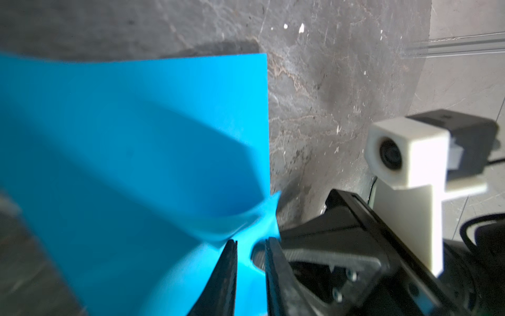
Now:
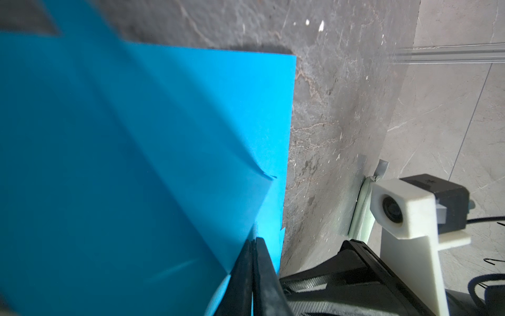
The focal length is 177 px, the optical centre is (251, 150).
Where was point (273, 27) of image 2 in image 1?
[250, 33]
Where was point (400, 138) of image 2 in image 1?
hidden
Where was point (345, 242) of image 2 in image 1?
moved
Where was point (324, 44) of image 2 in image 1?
[307, 44]
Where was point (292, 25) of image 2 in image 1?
[270, 30]
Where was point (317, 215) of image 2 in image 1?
[317, 206]
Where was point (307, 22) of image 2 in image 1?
[285, 26]
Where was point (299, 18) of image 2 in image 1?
[276, 23]
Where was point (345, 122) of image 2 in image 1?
[341, 115]
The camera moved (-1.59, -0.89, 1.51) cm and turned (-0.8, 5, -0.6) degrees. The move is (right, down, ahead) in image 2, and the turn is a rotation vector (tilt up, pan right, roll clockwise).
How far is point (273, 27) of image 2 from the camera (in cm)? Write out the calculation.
Same point in image 1: (250, 33)
Lens distortion: small, but non-square pixels can throw off triangulation
Depth ≈ 7.0 cm
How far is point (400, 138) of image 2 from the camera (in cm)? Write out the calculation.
Same point in image 1: hidden, so can't triangulate
Depth ≈ 59.6 cm
